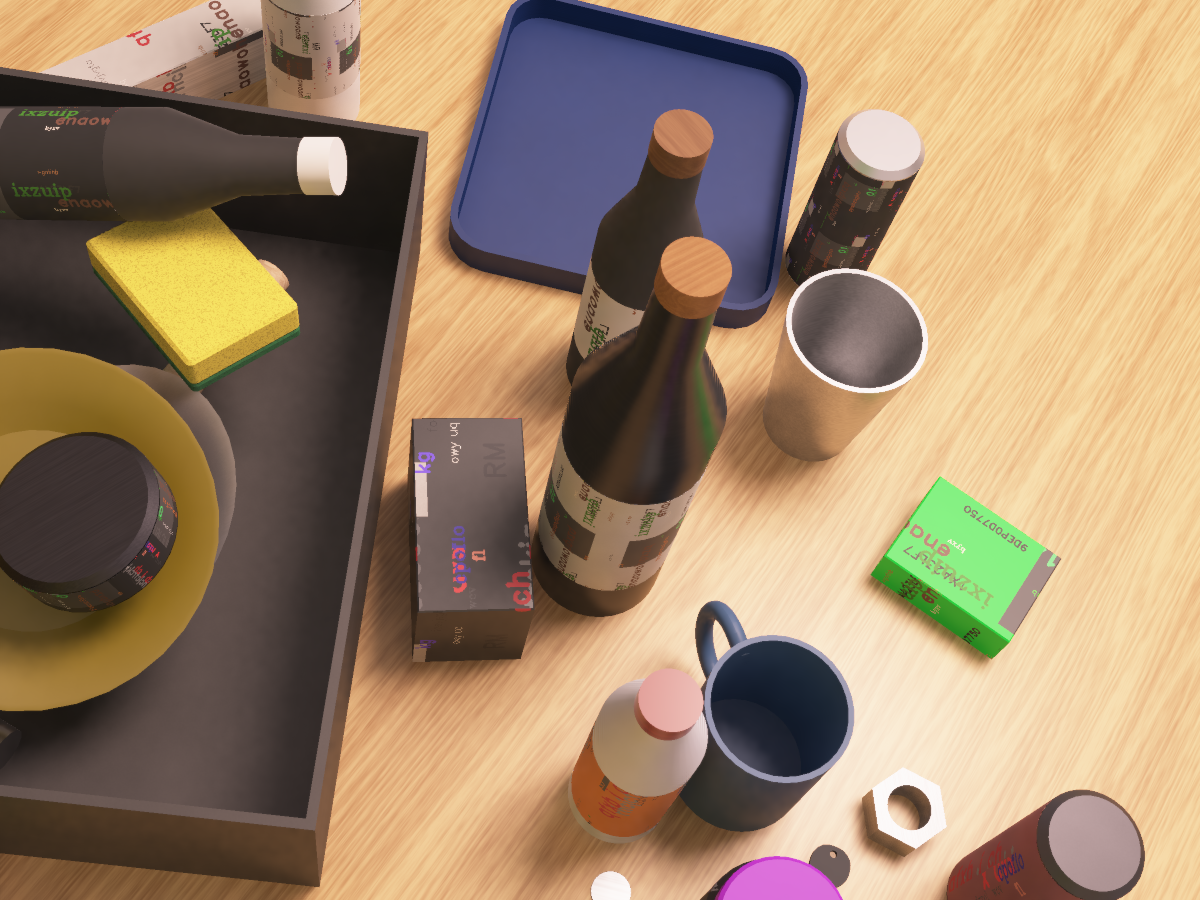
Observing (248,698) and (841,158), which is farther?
(841,158)

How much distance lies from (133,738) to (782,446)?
41.3cm

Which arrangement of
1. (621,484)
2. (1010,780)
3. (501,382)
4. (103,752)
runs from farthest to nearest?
(501,382), (1010,780), (103,752), (621,484)

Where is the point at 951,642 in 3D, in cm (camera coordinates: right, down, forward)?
(20.7, 11.4, 91.3)

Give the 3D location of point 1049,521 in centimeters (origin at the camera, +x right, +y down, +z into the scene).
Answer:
(27.9, 4.4, 96.1)

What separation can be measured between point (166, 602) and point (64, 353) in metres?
0.136

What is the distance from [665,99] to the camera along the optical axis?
1.070m

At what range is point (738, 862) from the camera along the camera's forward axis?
0.835 m

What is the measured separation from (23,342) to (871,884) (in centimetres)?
57.7

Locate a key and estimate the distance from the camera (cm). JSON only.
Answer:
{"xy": [830, 864], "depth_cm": 83.9}

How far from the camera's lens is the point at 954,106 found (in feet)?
3.639

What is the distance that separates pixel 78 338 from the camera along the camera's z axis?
921mm

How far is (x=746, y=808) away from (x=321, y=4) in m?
0.518

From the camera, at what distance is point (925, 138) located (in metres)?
1.091

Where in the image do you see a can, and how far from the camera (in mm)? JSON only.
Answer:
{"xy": [85, 522], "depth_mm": 742}

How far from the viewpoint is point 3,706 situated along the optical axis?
0.753 meters

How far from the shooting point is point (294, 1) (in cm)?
90.5

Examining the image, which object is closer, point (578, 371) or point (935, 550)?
point (578, 371)

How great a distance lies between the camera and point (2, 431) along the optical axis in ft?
2.588
